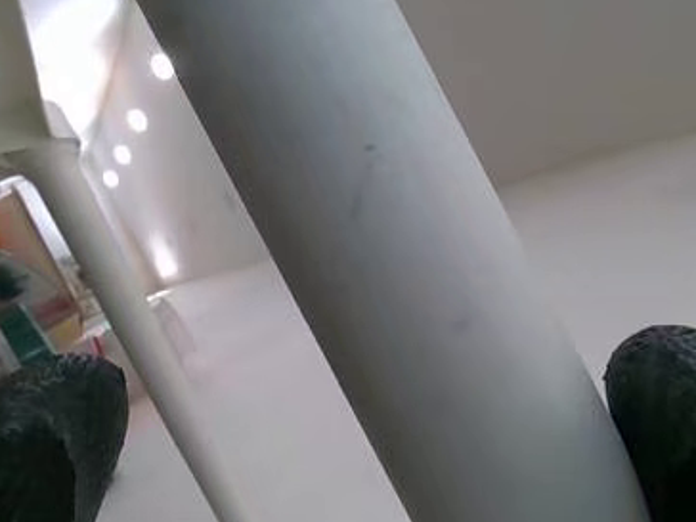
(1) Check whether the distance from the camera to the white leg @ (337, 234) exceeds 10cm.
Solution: no
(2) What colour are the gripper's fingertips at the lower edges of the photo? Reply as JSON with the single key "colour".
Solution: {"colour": "black"}
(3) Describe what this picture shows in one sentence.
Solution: A tilted close-up view shows a thick, smooth pole crossing the frame diagonally between two gripper fingertips, with a thinner pole, pale walls and a row of round lights behind it.
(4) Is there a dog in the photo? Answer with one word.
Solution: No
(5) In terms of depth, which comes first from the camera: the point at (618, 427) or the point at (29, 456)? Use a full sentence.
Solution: Comparing the point at (618, 427) and the point at (29, 456), the smaller distance from the camera belongs to the point at (29, 456).
